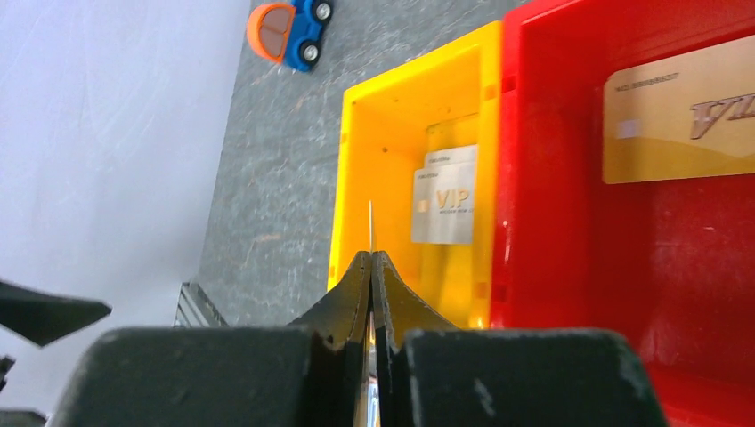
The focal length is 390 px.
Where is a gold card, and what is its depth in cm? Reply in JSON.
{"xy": [677, 100], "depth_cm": 16.9}
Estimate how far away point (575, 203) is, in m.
0.19
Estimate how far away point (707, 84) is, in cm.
16.2
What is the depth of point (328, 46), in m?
0.44
